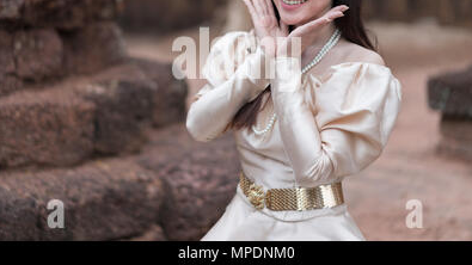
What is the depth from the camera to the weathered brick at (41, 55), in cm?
320.1
